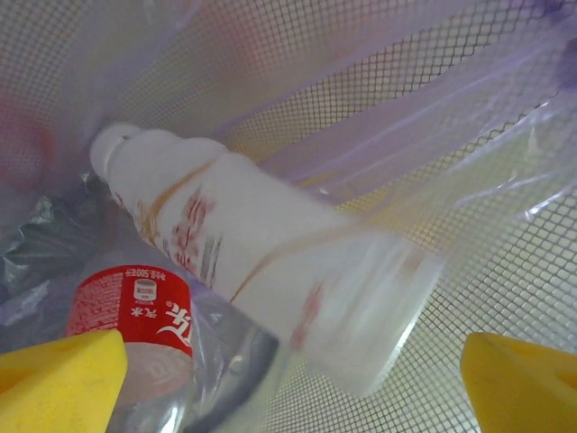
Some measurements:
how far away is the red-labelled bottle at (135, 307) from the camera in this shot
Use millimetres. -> 170 millimetres
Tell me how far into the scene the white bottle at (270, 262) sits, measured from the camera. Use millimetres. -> 144 millimetres
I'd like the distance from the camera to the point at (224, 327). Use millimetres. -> 301 millimetres
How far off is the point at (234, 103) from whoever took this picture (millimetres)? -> 194 millimetres
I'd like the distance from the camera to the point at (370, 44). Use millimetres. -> 143 millimetres
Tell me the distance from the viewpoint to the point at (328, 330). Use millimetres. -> 134 millimetres
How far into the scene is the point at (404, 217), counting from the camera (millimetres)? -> 176 millimetres
